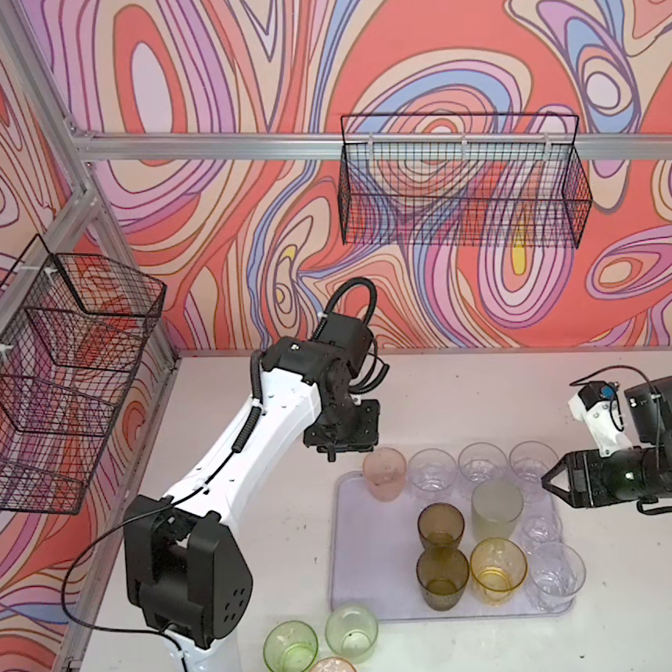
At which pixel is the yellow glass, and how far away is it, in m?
(498, 567), 0.906 m
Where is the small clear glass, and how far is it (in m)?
(541, 527), 0.931 m
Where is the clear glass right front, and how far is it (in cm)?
(557, 573), 91.5 cm
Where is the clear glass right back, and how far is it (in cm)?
(527, 461), 98.6 cm
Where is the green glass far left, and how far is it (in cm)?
(291, 647), 83.8 cm
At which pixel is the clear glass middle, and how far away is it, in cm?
(432, 472), 99.3 cm
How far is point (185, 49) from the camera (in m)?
0.83
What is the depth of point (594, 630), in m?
0.87
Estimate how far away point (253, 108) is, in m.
0.89
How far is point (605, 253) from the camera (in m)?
1.10
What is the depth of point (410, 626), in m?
0.87
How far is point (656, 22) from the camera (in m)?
0.81
